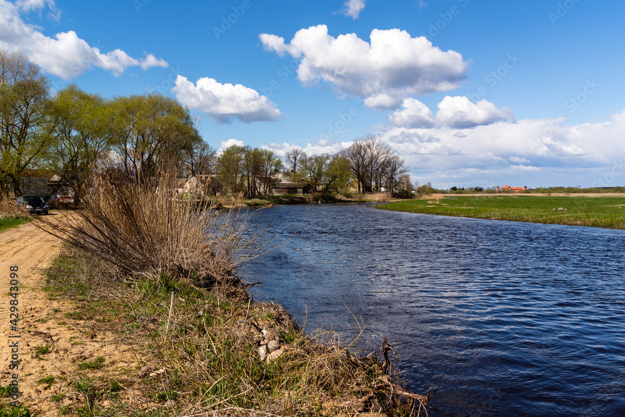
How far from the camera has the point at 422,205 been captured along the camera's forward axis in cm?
5400

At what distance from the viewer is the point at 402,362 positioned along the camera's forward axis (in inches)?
249

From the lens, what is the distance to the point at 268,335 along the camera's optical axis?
18.2 ft

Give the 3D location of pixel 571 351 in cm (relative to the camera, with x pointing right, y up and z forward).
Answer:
(528, -292, 702)

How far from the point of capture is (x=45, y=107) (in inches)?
1250

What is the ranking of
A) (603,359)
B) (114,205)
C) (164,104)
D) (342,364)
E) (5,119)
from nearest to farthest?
(342,364) → (603,359) → (114,205) → (5,119) → (164,104)

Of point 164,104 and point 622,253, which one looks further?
point 164,104

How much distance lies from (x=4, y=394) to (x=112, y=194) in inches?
194

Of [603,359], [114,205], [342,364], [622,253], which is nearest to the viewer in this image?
[342,364]

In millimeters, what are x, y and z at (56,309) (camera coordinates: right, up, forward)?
(-4748, -1867, 6387)

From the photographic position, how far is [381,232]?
1028 inches

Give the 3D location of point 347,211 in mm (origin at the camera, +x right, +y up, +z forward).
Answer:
(5395, -382, 52594)

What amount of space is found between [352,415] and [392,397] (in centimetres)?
115

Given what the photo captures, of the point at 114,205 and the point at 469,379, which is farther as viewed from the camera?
the point at 114,205

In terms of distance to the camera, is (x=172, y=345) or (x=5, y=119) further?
(x=5, y=119)

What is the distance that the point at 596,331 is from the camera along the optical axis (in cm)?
804

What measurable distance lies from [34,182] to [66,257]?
2993cm

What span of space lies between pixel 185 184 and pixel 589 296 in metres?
12.3

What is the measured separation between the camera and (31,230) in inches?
686

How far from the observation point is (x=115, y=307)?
261 inches

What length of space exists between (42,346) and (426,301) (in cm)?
883

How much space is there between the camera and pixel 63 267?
8820 millimetres

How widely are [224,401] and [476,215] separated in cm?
3949
